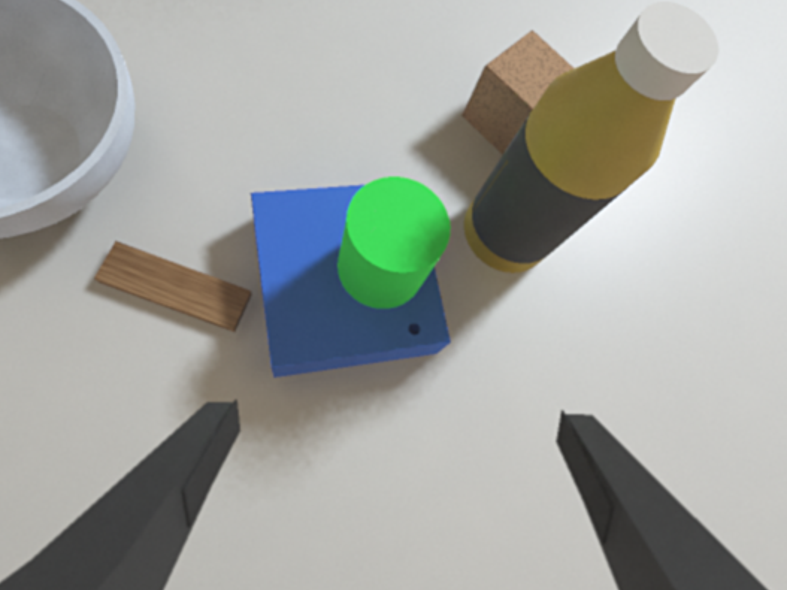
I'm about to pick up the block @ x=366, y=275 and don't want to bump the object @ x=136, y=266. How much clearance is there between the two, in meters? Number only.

0.006

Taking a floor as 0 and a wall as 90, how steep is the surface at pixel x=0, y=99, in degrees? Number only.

27

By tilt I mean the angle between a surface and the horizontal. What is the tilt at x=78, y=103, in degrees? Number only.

30

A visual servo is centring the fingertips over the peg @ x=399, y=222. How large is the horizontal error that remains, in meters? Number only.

0.090

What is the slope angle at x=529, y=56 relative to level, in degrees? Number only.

0

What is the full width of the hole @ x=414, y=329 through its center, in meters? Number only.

0.006

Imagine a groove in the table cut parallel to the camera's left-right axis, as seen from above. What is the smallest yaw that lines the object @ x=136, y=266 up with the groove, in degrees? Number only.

18

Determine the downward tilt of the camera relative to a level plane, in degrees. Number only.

68

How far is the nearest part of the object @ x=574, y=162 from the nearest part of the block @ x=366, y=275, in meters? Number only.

0.032

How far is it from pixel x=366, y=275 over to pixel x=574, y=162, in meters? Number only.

0.096

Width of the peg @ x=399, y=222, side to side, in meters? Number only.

0.044

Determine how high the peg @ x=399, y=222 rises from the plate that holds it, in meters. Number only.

0.050

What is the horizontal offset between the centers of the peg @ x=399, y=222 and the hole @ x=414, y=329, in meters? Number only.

0.036

